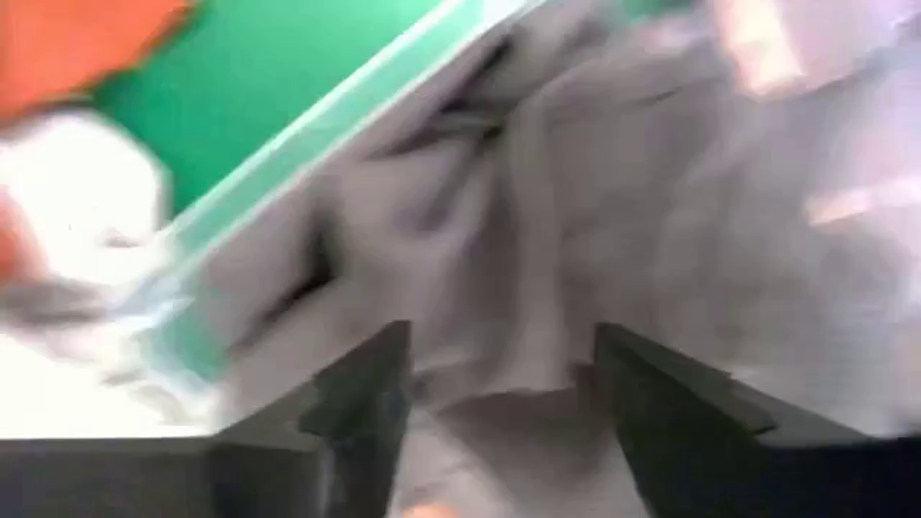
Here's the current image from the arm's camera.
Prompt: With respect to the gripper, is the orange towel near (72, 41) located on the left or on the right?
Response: It's left for the orange towel near (72, 41).

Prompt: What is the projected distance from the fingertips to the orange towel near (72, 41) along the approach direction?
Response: 0.145m or so.

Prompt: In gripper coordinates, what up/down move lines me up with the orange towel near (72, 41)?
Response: It's 0.077m up.

